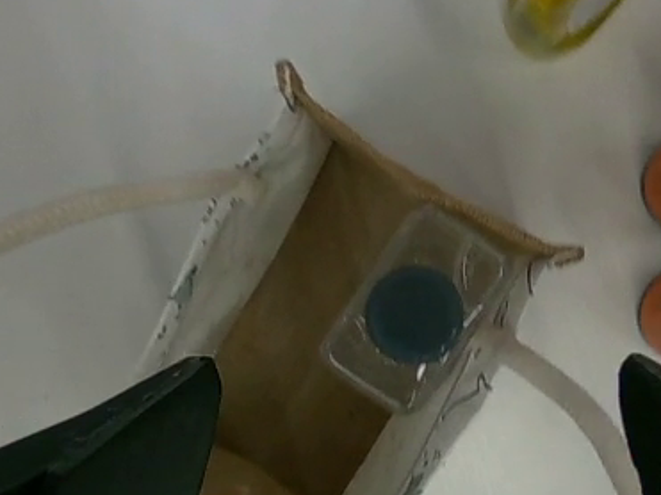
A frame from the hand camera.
### Find a dark cap and give the pixel.
<408, 314>

### Quick one: depth of the spot at pixel <179, 227>, in millimeters? Just the number.
439

